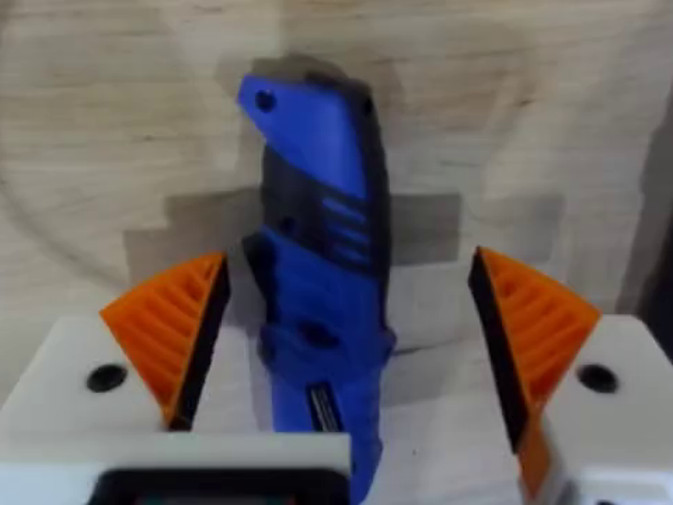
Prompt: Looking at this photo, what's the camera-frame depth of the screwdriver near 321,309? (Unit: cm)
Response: Maybe 18.6cm.

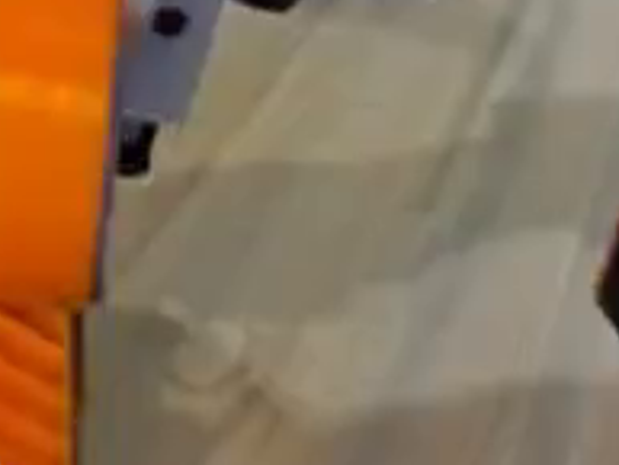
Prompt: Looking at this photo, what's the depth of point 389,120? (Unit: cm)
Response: Maybe 54.1cm.

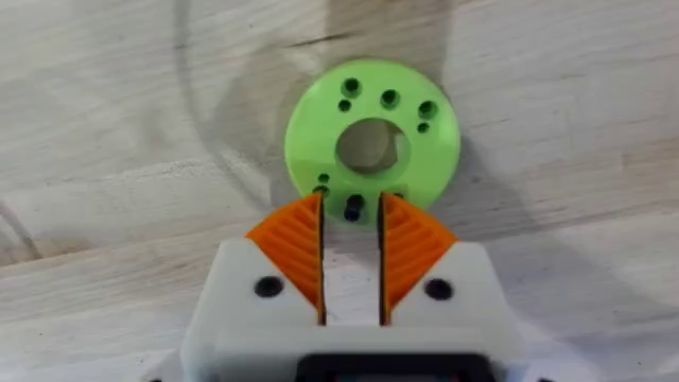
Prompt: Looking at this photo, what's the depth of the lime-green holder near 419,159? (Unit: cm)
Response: Maybe 19.7cm.

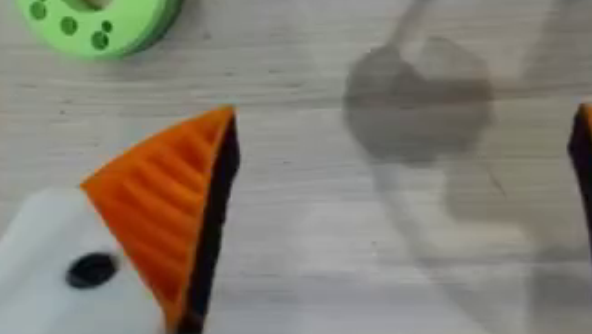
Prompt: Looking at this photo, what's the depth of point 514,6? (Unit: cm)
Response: Maybe 32.0cm.

